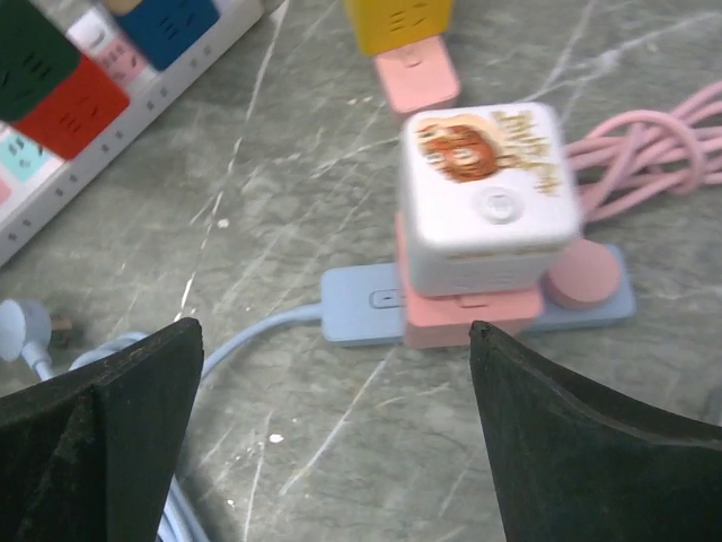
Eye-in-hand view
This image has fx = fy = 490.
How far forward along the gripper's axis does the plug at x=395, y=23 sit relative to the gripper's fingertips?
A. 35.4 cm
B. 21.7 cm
B
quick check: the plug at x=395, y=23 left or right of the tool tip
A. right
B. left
A
